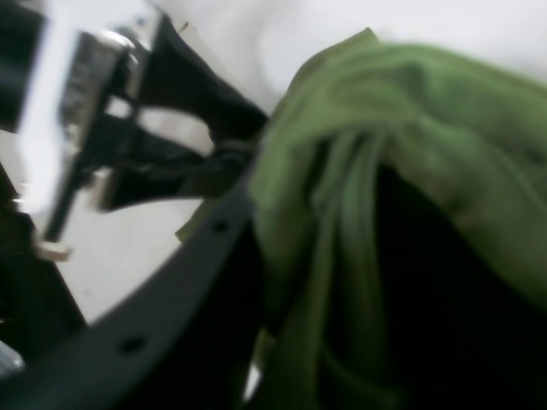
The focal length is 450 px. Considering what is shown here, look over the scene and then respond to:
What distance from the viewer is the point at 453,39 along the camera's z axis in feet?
0.787

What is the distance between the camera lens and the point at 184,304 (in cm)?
6.8

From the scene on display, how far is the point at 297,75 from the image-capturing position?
0.286 metres

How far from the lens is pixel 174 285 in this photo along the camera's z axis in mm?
73

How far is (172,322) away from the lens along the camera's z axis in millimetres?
65

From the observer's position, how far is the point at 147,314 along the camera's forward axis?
67 millimetres

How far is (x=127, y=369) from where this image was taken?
57 mm

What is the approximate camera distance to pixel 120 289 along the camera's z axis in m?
0.336
